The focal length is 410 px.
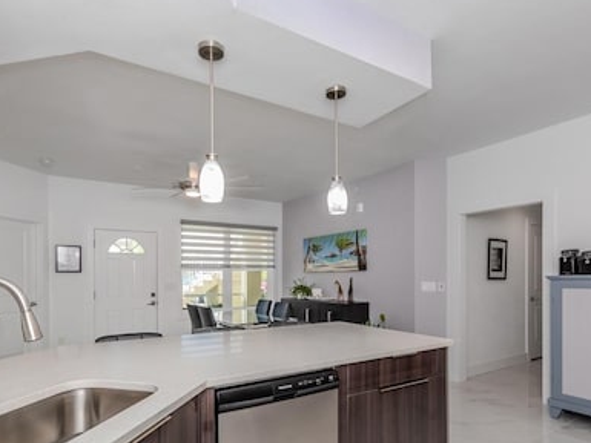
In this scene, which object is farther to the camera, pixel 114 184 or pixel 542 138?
pixel 114 184

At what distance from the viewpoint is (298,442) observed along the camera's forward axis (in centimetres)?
161

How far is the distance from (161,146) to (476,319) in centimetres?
398

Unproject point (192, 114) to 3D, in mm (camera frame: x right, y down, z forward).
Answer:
(-814, -824, 3420)

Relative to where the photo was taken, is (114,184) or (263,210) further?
(263,210)

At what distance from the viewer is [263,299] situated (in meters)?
6.48

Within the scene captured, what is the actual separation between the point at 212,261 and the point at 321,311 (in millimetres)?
2164

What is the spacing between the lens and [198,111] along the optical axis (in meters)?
3.36

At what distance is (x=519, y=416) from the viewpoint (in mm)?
3257

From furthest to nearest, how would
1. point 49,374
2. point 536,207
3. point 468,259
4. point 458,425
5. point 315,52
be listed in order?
point 536,207
point 468,259
point 458,425
point 315,52
point 49,374

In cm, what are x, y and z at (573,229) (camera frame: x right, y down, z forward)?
(241, 9, 352)

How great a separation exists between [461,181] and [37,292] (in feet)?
17.0

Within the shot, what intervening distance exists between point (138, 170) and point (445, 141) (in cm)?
356

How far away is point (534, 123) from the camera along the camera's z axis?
3691mm

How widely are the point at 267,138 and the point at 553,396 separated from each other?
11.1 ft

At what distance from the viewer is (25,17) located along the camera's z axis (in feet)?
5.90

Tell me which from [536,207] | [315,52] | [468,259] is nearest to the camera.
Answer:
[315,52]

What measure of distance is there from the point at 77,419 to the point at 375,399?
1276 millimetres

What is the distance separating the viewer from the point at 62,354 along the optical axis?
1948 mm

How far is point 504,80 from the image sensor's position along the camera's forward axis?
115 inches

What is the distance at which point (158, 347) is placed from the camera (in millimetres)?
2127

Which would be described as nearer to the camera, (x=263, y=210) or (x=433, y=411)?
(x=433, y=411)

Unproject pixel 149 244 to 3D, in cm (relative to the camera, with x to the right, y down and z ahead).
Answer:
(-212, 38, 601)
